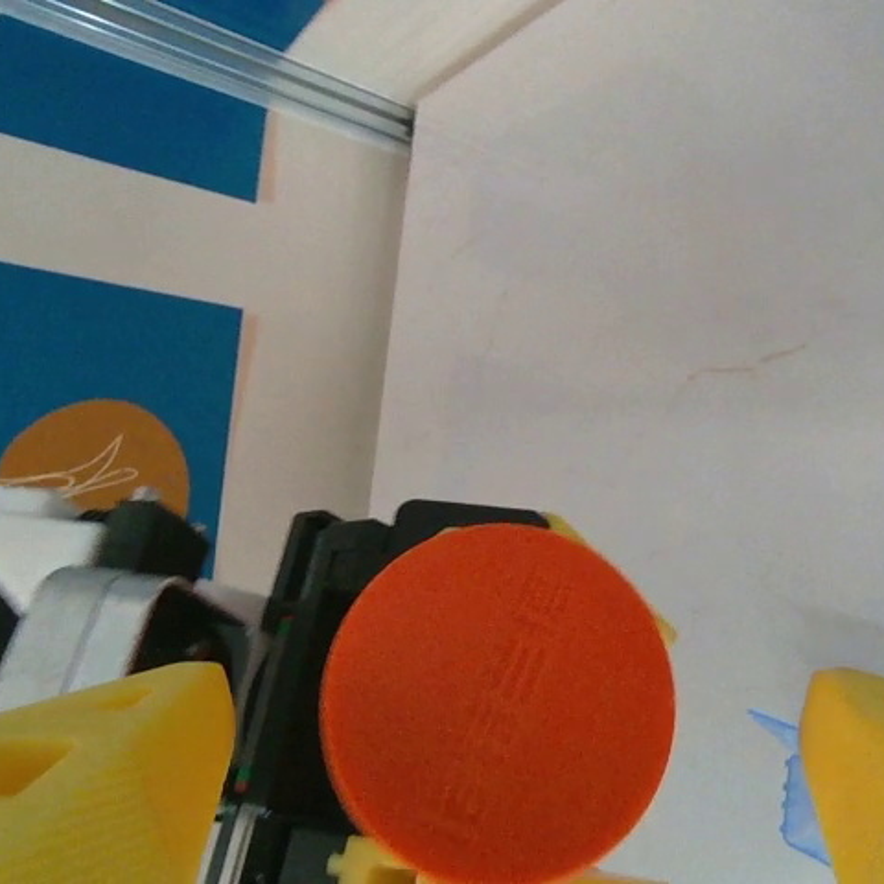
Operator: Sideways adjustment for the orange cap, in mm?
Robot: Roughly 2 mm to the left.
